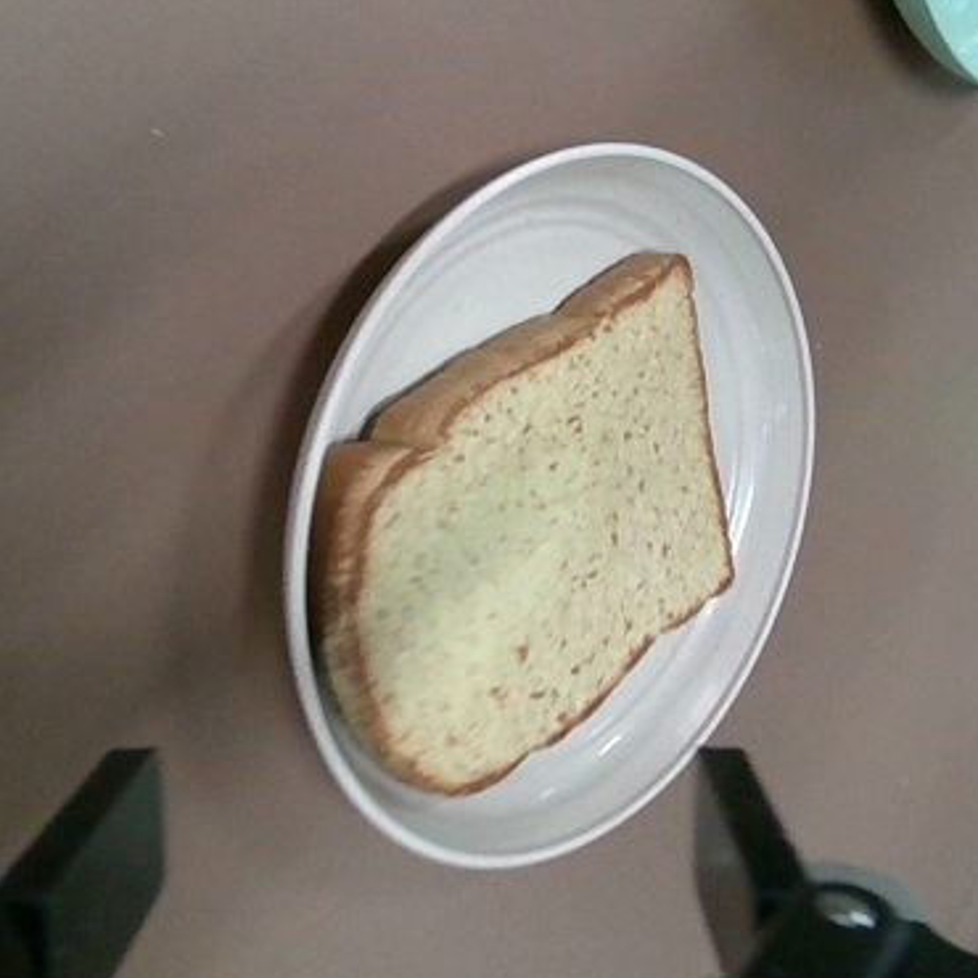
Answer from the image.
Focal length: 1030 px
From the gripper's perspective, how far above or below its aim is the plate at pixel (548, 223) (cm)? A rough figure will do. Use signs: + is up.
10
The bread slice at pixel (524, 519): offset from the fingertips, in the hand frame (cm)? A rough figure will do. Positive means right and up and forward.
2, 2, 10
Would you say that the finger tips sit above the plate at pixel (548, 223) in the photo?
no
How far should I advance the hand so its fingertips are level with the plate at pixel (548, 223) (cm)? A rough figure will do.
11
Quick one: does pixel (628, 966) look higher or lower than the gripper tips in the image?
lower
